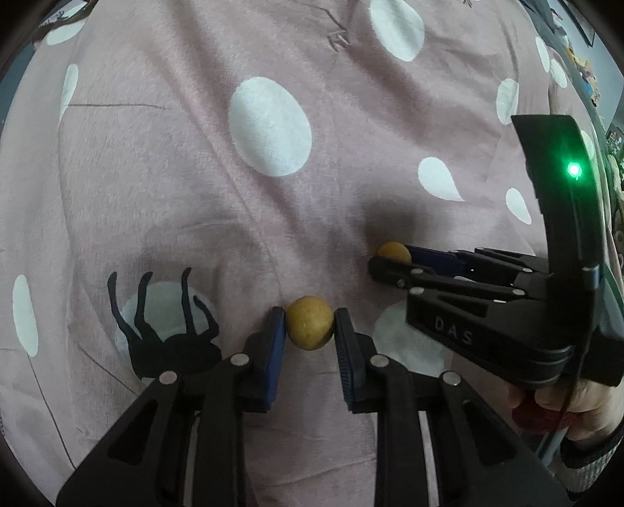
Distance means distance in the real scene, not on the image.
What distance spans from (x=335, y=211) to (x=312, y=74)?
0.391ft

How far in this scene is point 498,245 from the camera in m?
0.195

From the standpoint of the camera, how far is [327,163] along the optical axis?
168 mm

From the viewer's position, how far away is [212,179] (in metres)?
0.124

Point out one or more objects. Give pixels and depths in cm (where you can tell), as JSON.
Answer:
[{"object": "spotted cloth", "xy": [273, 218], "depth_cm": 15.7}, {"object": "green lamp", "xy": [574, 171]}]

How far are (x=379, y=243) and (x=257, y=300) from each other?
0.108 meters

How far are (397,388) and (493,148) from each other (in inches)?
13.77

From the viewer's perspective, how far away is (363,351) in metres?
0.085

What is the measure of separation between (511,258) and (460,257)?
0.136ft

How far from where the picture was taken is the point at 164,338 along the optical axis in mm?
106

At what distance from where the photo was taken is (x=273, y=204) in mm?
155

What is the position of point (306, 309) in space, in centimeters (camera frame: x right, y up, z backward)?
(-0.3, -2.5, -11.0)

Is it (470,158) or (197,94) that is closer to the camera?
(197,94)

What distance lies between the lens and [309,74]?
154mm

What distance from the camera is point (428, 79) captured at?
0.540 ft

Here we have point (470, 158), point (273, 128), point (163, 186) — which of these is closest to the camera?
point (163, 186)

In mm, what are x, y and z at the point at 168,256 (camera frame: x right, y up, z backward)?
(-80, -1, -116)

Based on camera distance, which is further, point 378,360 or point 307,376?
point 307,376
